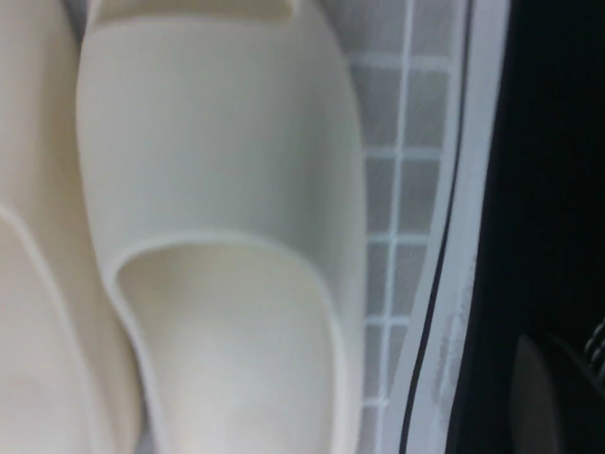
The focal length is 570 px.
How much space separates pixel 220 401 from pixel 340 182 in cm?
11.4

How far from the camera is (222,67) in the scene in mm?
198

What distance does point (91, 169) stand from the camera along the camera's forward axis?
202 millimetres

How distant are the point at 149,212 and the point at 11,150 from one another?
58 millimetres

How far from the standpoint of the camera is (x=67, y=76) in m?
0.228

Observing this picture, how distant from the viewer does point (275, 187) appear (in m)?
0.194

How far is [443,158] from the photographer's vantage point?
0.263 m

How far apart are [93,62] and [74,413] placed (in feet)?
0.473

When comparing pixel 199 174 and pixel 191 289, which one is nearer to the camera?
pixel 199 174

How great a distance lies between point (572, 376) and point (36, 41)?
8.37 inches

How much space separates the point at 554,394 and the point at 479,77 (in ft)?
0.640

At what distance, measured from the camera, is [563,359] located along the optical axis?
9.9 centimetres

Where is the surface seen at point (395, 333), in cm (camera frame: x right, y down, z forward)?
(4.5, 5.2, 27.3)

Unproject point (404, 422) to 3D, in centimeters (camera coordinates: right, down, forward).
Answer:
(5.0, 9.6, 27.7)

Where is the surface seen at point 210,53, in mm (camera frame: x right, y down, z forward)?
(-31, -60, 199)

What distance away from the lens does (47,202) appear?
8.44 inches

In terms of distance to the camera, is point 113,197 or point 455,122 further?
point 455,122

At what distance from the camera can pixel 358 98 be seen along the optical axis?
259 millimetres

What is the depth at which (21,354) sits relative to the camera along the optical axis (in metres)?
0.250

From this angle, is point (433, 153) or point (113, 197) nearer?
point (113, 197)

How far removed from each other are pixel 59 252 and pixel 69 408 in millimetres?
72
